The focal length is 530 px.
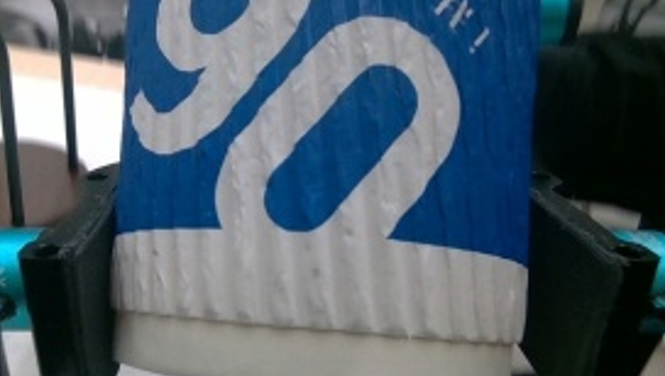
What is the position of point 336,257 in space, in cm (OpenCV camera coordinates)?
(0.0, 0.9, 7.0)

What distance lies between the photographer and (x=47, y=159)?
341 millimetres

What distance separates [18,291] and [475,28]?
0.248 ft

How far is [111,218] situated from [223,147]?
0.02 metres

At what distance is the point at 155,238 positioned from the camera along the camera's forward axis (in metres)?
0.07

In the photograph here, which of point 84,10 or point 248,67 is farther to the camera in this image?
point 84,10

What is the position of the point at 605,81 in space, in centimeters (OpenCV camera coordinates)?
(16.7, -6.6, 35.2)

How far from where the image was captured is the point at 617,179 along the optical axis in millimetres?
380

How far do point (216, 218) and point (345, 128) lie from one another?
2.1cm

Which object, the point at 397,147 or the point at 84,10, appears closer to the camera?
the point at 397,147

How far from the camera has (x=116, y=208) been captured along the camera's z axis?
80 millimetres

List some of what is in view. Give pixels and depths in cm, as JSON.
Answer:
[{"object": "cup", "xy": [321, 142], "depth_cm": 7.1}]

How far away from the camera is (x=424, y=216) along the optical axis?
0.07 m

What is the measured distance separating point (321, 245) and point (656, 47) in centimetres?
36.8

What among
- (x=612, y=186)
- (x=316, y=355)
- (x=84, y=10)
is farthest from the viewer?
(x=84, y=10)

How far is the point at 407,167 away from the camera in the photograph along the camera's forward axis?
2.87 inches

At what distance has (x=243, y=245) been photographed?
0.07 m

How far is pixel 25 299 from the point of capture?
0.225 feet
